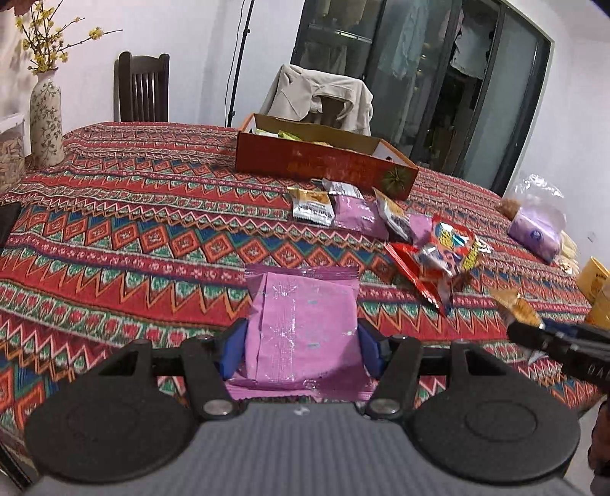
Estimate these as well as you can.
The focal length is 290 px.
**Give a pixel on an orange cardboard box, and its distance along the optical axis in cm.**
column 323, row 162, 45.7 cm

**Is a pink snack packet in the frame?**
yep

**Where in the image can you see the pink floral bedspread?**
not visible

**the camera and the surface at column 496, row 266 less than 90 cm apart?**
yep

